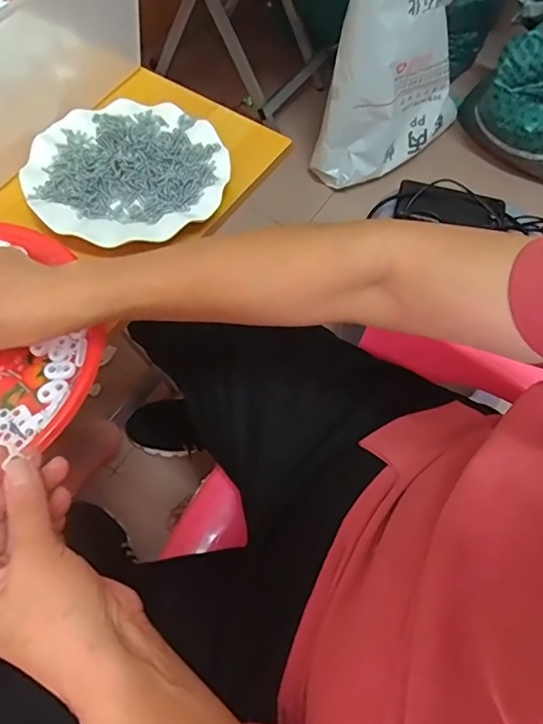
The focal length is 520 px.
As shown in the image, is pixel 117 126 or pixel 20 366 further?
pixel 117 126

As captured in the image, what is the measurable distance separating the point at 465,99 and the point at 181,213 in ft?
3.621

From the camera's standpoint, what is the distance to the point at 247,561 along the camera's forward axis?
495mm

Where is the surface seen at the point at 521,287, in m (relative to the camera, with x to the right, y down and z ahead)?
(0.125, -0.038, 0.249)

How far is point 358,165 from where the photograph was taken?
1.058 meters

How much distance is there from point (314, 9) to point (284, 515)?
3.435ft

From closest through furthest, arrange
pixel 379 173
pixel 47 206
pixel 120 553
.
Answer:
pixel 47 206 < pixel 120 553 < pixel 379 173

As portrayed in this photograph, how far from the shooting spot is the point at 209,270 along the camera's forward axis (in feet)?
1.102

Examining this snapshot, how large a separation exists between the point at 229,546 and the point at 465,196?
0.535 metres

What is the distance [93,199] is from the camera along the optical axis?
18.85 inches

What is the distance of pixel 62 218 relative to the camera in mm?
462

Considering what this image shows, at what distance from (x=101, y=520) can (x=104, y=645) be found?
57.8cm

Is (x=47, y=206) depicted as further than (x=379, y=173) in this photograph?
No

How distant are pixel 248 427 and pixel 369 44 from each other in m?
0.714

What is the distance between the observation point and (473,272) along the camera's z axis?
28.0 centimetres

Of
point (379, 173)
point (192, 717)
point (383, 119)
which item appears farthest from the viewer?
point (379, 173)

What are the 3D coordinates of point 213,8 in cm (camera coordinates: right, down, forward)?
(-11.3, -69.4, 98.0)

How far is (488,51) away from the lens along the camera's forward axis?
3.901ft

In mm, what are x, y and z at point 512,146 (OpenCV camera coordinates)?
(522, -465, 1057)

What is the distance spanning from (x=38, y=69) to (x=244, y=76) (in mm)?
648

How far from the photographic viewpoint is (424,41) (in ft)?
2.914

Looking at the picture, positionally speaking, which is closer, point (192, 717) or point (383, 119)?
point (192, 717)

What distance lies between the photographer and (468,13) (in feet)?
3.568
